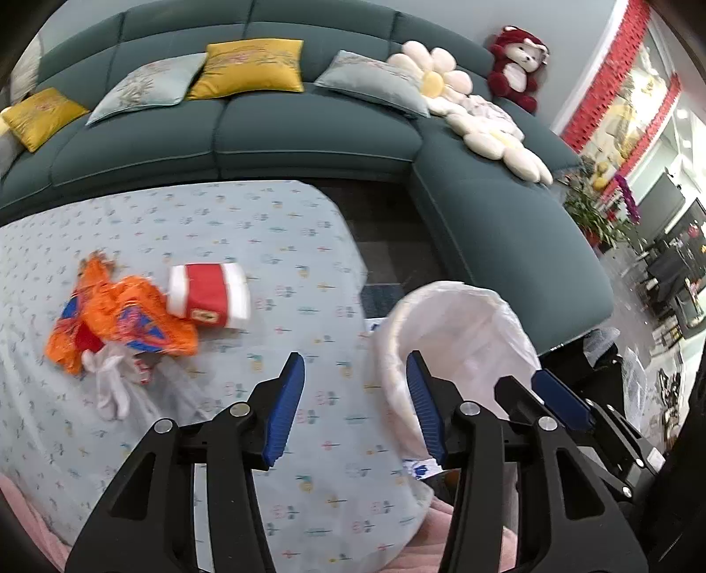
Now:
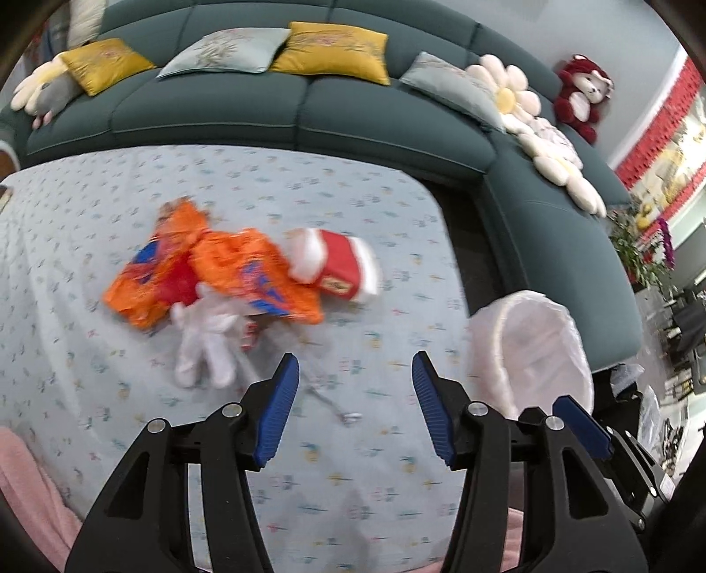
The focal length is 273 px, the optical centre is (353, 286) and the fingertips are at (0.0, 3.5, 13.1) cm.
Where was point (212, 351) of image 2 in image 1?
[115, 388]
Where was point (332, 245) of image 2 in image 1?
[197, 278]
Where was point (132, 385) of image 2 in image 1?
[73, 423]
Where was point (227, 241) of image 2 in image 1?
[110, 292]
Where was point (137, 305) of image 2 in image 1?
[65, 355]
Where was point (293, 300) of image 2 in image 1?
[173, 335]
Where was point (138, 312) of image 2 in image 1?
[67, 361]
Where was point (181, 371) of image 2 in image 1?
[100, 407]
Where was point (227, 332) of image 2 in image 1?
[120, 372]
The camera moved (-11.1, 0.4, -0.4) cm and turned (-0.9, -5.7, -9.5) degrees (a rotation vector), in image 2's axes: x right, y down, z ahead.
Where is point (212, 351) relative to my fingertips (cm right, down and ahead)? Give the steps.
Same point in image 1: (115, 388)
Lens distortion: too large to triangulate
Depth ~ 20.5 cm
Right of the camera ~ -12.0 cm
Down from the camera ~ 5.5 cm
Offset = (right, down, depth) - fingertips = (-12.0, 5.5, 20.5) - (0.0, 3.5, 13.1) = (-12.0, 2.0, 7.4) cm
Between the fingers? no
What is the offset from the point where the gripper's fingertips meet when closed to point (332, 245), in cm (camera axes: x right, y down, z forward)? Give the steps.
Same point in image 1: (197, 278)
Lens distortion: too large to triangulate
Depth ~ 27.0 cm
Right of the camera = (x - centre x) * depth / focal length = (332 - 353) * 27.0 / 273 = -2.1 cm
Down from the camera = (y - centre y) * depth / focal length = (245 - 286) * 27.0 / 273 = -4.1 cm
Offset = (right, down, depth) - fingertips = (-2.1, -4.1, 27.0) - (0.0, 3.5, 13.1) = (-2.1, -7.6, 13.9) cm
Between the fingers? no
